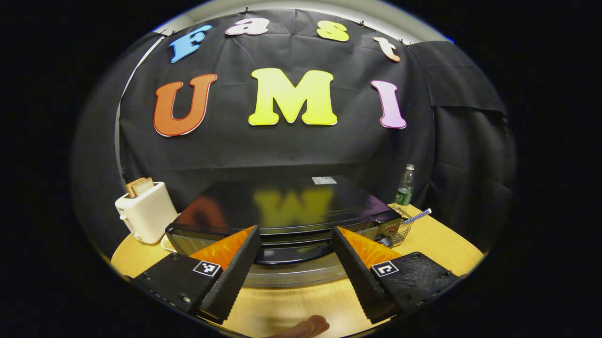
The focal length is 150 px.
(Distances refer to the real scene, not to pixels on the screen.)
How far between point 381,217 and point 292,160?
1.277 feet

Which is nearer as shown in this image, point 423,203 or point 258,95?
point 258,95

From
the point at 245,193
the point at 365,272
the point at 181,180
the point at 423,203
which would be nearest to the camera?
the point at 365,272

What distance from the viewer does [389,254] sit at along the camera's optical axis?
7.9 centimetres

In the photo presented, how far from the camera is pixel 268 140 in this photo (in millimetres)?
488

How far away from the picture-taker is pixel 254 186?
0.27 meters

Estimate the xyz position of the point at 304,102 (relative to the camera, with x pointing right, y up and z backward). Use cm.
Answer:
(2.3, 28.7, -49.4)

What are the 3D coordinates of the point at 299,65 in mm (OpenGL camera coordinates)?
(2, 492, -462)

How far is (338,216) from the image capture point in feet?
0.57

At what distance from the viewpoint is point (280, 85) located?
0.47 meters

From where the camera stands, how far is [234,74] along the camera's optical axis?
41.8cm

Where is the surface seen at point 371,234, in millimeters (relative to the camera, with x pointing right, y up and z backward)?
(91, -88, -157)

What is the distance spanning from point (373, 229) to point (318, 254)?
0.08m

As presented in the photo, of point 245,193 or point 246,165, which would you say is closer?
point 245,193

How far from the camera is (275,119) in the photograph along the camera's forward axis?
19.00 inches

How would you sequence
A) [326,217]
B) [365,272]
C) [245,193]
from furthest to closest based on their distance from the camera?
[245,193]
[326,217]
[365,272]

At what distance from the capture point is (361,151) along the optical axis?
55.1 cm

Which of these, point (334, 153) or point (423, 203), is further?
point (423, 203)

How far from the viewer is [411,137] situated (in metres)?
0.58

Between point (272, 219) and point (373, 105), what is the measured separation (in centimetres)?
62.8

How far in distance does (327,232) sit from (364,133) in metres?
0.52

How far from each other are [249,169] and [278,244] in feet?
1.28

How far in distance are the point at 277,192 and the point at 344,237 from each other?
15.4cm
